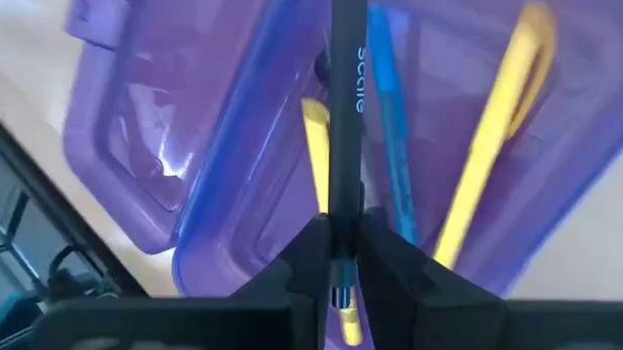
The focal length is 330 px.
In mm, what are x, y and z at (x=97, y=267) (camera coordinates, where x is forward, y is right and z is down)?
(273, -176, 76)

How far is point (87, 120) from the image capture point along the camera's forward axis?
243 millimetres

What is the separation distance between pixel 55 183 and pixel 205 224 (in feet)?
0.600

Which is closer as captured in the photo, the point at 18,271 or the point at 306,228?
the point at 306,228

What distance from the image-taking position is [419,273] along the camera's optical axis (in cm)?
6.6

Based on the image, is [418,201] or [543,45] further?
[418,201]

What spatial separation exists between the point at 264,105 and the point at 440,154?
0.305 feet

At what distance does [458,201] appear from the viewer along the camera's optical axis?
0.146 metres

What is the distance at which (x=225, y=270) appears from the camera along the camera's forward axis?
20.5cm

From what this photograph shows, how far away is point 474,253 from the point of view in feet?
0.524

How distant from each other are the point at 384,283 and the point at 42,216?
334 mm

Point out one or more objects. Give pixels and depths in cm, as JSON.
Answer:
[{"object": "dark pen", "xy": [343, 103], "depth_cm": 9.5}, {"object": "blue pen", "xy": [392, 142], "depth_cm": 15.8}]

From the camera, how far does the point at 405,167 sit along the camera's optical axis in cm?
15.9

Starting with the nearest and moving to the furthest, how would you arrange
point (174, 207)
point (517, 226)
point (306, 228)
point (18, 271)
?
point (306, 228), point (517, 226), point (174, 207), point (18, 271)

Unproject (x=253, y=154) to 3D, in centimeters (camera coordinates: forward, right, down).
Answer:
(19.3, -3.3, -1.2)

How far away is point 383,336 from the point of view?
0.079m

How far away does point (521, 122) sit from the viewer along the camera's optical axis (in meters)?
0.139

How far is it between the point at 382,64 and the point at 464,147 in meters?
0.054
